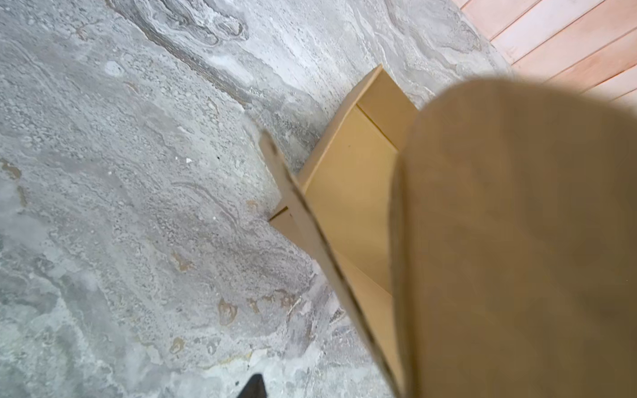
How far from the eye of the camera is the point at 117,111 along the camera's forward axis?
0.20 meters

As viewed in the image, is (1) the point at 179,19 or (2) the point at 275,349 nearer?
(2) the point at 275,349

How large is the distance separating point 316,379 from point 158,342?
11.2 centimetres

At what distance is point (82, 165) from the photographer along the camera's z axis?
0.615ft

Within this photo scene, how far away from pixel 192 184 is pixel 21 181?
8.5cm

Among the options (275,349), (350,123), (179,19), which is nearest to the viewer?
(275,349)

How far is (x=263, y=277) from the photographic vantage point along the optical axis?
221mm

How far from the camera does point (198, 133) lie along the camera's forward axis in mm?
225

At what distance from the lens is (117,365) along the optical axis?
17.0 cm

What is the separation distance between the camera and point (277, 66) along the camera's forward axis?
10.82 inches

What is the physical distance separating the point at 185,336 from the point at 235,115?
15.2cm

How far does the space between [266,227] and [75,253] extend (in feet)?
0.37

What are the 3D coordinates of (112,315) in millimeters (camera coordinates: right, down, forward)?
(-116, 62, 175)

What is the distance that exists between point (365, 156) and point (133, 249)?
0.20 meters

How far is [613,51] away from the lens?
46.5 centimetres

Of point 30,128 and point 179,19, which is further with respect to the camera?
point 179,19

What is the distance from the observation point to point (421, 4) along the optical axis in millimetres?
419

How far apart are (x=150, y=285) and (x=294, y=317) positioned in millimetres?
98

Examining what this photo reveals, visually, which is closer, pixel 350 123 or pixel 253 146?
pixel 253 146

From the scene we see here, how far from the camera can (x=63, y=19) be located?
203 millimetres

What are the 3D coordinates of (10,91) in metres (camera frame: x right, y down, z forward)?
(-0.171, -0.056, 0.180)

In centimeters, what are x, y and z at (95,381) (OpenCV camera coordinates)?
(-11.9, 9.2, 16.4)

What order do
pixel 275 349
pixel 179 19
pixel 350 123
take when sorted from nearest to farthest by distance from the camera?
pixel 275 349 < pixel 179 19 < pixel 350 123
